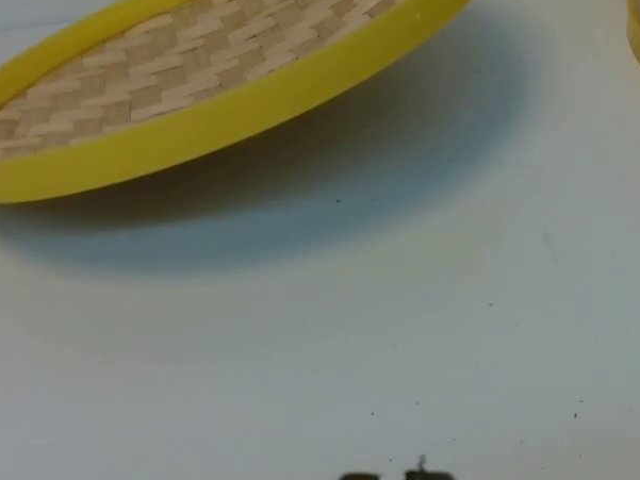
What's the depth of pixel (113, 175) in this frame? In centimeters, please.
Somewhere near 33.4 cm.

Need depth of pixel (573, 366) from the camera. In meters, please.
Roughly 0.311 m from the viewpoint.

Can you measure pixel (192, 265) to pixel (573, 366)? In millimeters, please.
Somewhere around 156 mm.

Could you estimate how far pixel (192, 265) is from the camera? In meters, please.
Around 0.384 m.

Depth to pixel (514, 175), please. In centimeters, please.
Its depth is about 40.2 cm.

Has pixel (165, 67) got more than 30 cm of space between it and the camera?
Yes.

